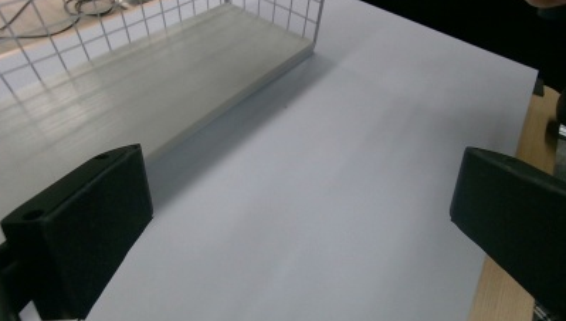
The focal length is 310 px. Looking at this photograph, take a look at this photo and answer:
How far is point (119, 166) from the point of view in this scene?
7.6 centimetres

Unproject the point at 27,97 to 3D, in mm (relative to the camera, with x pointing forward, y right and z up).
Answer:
(278, -234, 58)

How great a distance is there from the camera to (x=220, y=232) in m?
0.231

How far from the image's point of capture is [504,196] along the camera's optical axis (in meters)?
0.075

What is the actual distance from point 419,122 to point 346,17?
0.768ft

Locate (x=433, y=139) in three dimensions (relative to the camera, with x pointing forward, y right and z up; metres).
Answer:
(0.326, 0.159, 0.022)

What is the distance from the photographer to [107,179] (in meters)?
0.071

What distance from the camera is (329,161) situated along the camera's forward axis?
28.9 centimetres

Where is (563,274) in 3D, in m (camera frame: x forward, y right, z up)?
(0.064, 0.058, -0.024)

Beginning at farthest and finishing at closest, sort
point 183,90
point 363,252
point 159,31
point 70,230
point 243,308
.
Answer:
1. point 159,31
2. point 183,90
3. point 363,252
4. point 243,308
5. point 70,230

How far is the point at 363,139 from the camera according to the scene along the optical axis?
312mm

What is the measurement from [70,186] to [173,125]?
0.219m

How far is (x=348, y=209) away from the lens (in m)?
0.257

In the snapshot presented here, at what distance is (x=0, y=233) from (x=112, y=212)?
19.2cm

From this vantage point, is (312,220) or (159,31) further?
(159,31)

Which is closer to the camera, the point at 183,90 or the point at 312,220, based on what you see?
the point at 312,220

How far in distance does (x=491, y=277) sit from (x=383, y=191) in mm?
102

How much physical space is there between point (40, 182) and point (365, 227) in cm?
24.9

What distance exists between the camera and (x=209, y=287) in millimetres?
204

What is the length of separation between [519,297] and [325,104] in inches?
9.32

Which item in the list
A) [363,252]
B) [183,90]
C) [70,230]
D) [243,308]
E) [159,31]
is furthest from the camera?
[159,31]

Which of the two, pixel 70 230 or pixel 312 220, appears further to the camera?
pixel 312 220

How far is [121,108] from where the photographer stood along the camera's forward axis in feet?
0.923
